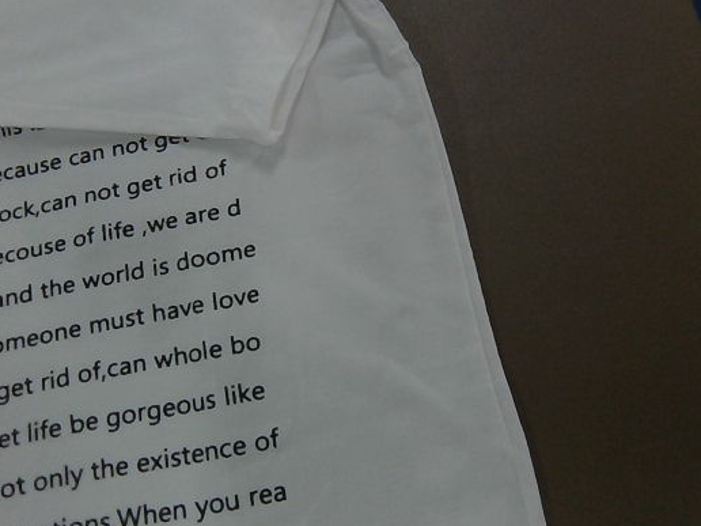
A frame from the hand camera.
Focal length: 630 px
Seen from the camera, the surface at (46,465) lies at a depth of 11.3 inches.
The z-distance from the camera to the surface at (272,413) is 11.2 inches.
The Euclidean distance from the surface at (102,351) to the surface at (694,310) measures 10.7 inches.
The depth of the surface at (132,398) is 11.5 inches.
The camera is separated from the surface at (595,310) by 11.2 inches.
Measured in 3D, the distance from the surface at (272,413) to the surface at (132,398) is 2.6 inches.
